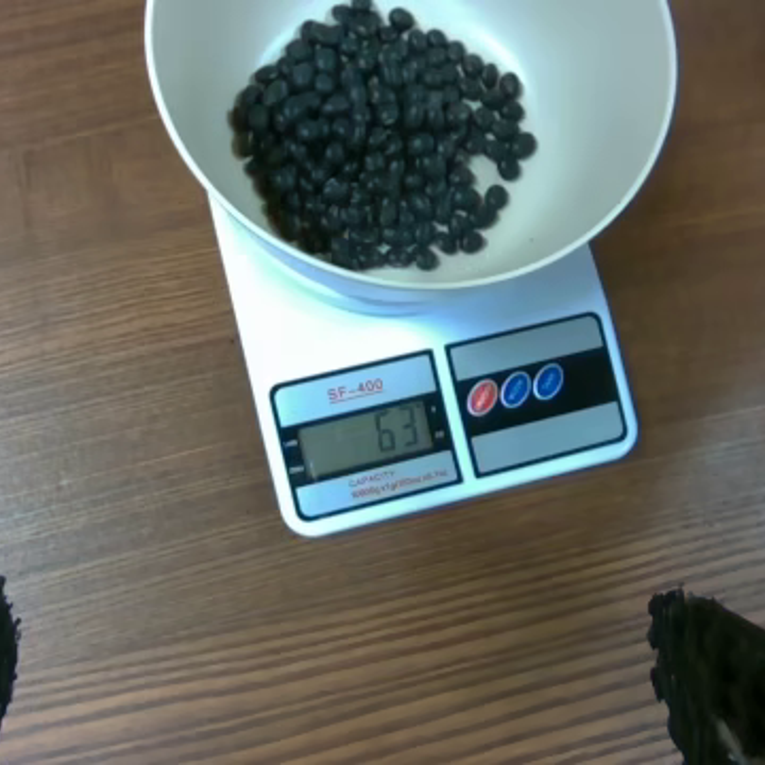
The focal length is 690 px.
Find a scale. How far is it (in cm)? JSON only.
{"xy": [455, 402], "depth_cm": 28.0}
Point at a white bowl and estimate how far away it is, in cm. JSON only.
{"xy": [587, 49], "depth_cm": 25.6}
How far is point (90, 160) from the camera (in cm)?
30.8
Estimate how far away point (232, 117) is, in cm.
26.5
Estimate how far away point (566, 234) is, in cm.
22.0
